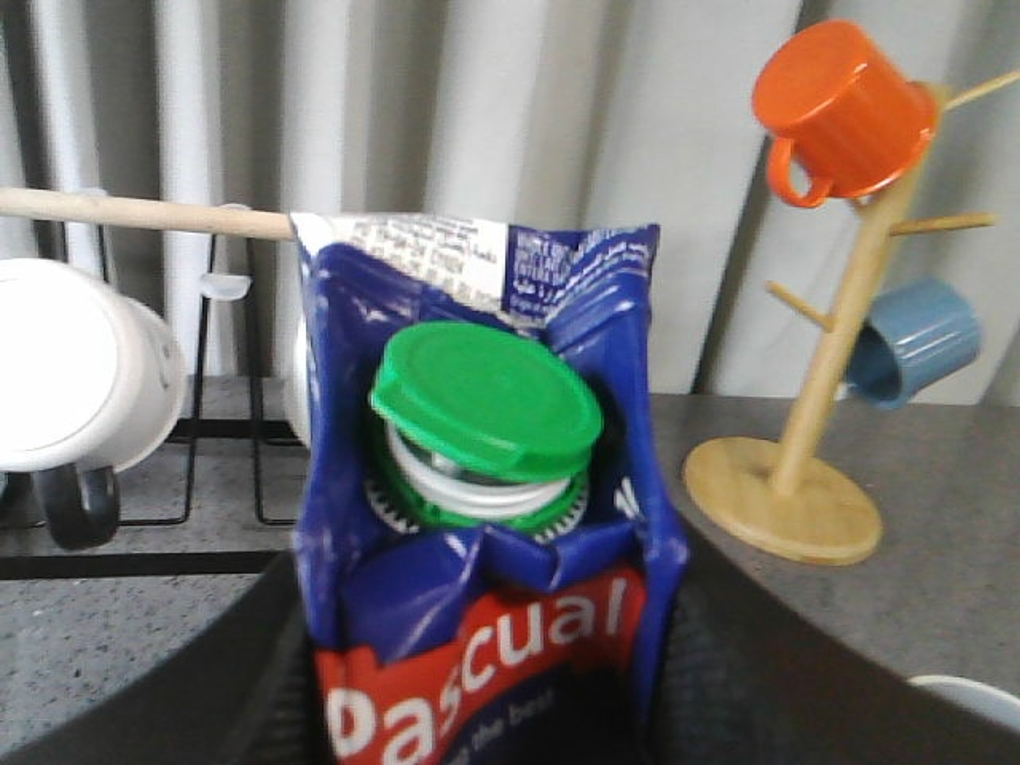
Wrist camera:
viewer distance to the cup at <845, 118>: 0.387 m
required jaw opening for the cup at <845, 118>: 0.090 m
